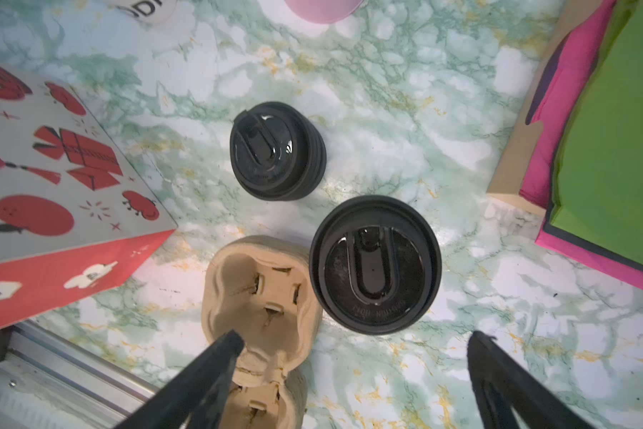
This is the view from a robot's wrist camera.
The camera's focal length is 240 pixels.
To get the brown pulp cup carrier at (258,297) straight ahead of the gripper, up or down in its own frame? Down
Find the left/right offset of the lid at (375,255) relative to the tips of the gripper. Right: 1.7 centimeters
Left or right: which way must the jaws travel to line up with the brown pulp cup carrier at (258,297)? Left
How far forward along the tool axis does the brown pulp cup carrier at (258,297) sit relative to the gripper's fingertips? Roughly 12.5 centimeters
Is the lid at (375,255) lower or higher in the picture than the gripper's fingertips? Higher
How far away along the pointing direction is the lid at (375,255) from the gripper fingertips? Roughly 5.5 centimeters
